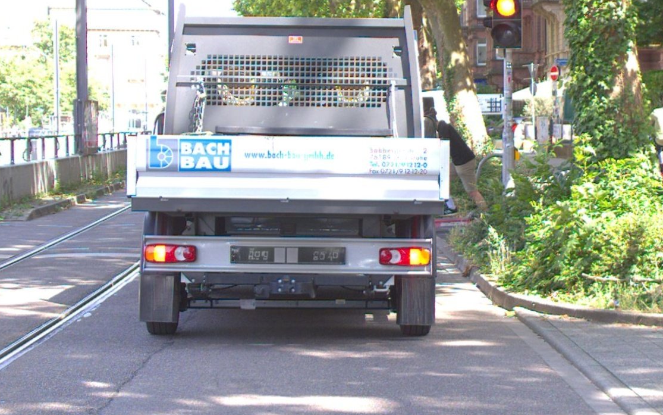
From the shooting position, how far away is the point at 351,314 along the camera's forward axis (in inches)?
559

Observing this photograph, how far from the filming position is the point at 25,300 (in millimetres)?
17283

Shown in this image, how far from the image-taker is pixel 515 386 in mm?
11827

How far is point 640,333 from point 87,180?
89.8 feet

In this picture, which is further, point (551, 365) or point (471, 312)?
point (471, 312)

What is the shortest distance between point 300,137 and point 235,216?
1974mm

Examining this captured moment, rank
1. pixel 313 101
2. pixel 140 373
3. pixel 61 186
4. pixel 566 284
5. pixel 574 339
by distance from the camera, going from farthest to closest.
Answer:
1. pixel 61 186
2. pixel 566 284
3. pixel 313 101
4. pixel 574 339
5. pixel 140 373

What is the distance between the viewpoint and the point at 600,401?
11248 mm

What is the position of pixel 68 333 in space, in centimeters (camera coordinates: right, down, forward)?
(-190, 91, 1477)

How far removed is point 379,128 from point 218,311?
2106 millimetres

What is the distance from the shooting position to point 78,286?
18.6 meters

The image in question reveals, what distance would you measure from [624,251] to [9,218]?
15.8 m

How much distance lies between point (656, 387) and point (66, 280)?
8.71m

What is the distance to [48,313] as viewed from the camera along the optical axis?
52.7ft

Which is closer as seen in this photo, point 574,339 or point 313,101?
point 574,339

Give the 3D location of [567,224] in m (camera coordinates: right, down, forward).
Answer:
(1.91, 0.14, 16.50)

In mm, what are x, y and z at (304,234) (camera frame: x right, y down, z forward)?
(-209, 202, 15555)

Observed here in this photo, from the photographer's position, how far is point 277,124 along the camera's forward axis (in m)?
15.4

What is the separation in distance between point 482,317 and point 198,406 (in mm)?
5628

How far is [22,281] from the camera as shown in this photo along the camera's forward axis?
19.4 m

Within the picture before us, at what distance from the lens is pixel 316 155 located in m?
13.0

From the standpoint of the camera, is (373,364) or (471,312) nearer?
(373,364)

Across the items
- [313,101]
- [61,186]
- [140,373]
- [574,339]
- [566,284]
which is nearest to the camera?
[140,373]
